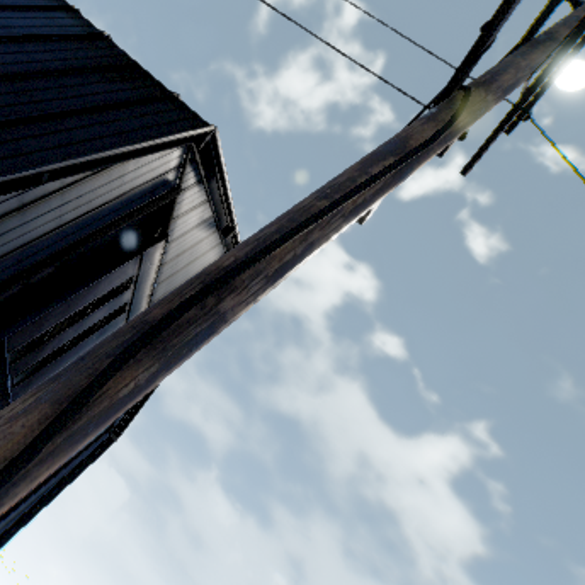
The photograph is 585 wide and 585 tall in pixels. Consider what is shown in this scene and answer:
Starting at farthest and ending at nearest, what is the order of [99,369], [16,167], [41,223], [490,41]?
[41,223]
[16,167]
[490,41]
[99,369]

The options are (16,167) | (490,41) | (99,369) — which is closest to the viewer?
(99,369)

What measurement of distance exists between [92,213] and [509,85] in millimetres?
10705

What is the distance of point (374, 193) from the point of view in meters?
2.44

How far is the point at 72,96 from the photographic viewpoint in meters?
11.1

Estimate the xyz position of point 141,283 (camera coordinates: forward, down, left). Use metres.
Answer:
(17.42, -0.35, 4.97)

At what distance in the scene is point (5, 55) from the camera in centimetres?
1087

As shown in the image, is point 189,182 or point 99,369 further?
point 189,182

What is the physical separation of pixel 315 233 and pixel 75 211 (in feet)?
35.5

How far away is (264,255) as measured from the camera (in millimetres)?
1938

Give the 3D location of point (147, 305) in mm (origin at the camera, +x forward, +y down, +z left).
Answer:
(19357, 396, 5310)

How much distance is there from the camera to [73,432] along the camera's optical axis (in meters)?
1.47

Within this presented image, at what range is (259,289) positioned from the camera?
1.95 meters

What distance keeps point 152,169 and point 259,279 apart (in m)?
11.8

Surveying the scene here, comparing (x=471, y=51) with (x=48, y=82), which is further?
(x=48, y=82)

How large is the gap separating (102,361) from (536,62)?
3.62 metres

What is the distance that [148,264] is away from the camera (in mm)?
16722

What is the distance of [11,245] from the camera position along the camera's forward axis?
10691mm

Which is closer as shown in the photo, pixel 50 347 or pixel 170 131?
pixel 170 131

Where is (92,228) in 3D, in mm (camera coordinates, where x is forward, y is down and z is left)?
(12760, -1567, 4936)

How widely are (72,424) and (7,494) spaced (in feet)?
0.69

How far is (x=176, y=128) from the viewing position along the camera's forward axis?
40.1 feet

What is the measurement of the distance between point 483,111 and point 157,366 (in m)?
2.54
